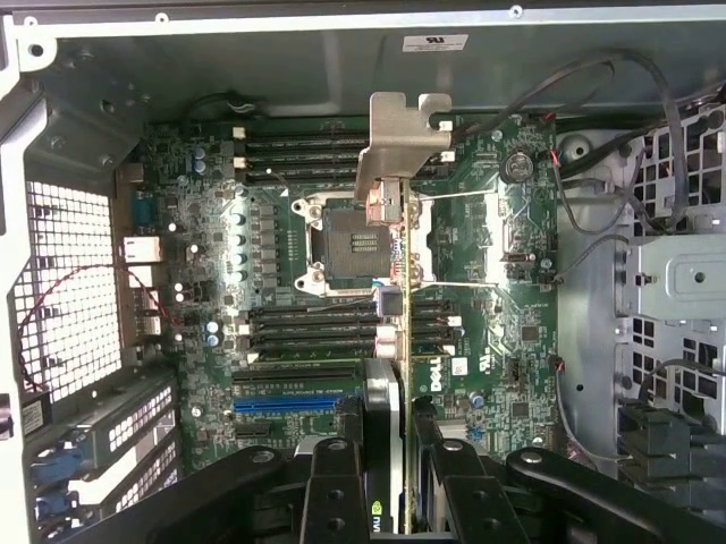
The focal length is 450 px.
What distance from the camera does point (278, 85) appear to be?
0.266 meters

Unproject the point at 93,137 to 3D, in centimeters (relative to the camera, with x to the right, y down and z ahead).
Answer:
(-14.0, -7.3, 23.1)

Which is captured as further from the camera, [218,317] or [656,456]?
[218,317]

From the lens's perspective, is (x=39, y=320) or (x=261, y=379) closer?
(x=39, y=320)

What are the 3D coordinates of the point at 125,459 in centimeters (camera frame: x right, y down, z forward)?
(-13.5, 10.4, 25.3)

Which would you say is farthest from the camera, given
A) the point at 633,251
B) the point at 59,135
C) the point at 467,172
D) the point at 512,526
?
the point at 467,172

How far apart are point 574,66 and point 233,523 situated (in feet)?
0.825

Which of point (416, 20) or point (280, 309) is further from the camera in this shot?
point (280, 309)

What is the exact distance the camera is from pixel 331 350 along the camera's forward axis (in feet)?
1.073

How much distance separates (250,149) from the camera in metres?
0.314

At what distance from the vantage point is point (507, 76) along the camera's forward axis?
257 millimetres

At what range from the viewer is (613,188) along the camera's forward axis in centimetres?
34.1

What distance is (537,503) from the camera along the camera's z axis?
0.320 ft

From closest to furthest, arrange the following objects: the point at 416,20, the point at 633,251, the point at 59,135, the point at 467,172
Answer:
the point at 416,20 < the point at 59,135 < the point at 633,251 < the point at 467,172

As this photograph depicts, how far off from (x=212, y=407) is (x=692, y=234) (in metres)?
0.347

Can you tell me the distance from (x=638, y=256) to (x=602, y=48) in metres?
0.114

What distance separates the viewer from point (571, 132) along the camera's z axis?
0.339 metres

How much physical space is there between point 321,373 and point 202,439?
103mm

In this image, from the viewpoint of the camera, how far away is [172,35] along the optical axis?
0.174m

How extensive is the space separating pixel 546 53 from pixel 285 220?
19.3cm

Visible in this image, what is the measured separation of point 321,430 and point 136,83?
0.258m

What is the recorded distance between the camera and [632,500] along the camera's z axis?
0.087 m

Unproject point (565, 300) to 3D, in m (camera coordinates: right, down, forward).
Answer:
(0.157, 0.018, 0.344)
